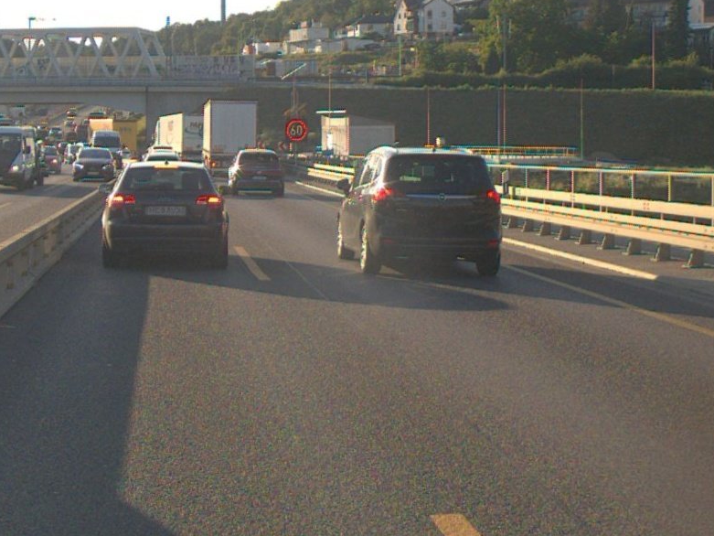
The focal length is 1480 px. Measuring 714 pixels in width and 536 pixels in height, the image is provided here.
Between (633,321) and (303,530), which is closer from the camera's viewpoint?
(303,530)

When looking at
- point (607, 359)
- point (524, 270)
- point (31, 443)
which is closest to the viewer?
point (31, 443)

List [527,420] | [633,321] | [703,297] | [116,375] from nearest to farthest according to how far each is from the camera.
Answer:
[527,420], [116,375], [633,321], [703,297]

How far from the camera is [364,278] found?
61.6 feet

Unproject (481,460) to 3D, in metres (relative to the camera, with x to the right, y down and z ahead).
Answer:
(0.63, 0.93, 7.75)

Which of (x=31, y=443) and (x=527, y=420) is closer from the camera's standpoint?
(x=31, y=443)

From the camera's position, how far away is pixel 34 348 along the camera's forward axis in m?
11.4

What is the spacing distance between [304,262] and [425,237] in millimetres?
3085

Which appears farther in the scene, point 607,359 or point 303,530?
point 607,359

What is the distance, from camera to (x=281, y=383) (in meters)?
10.1

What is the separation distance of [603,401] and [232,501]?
12.2 feet

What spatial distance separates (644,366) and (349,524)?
213 inches

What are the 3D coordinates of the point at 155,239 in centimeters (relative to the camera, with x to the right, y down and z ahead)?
(-256, -34, 1868)

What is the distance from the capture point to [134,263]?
67.0ft

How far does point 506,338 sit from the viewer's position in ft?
42.3

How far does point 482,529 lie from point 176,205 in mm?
12855

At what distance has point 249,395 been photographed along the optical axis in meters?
9.51

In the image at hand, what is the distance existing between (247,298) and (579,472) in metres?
8.64

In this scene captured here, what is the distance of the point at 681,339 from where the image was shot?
13.1 metres

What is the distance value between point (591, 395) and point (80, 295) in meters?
7.60

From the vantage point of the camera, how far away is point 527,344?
495 inches

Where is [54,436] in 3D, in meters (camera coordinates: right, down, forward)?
(-1.65, 0.88, 8.00)

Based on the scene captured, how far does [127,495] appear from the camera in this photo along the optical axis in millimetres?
6742
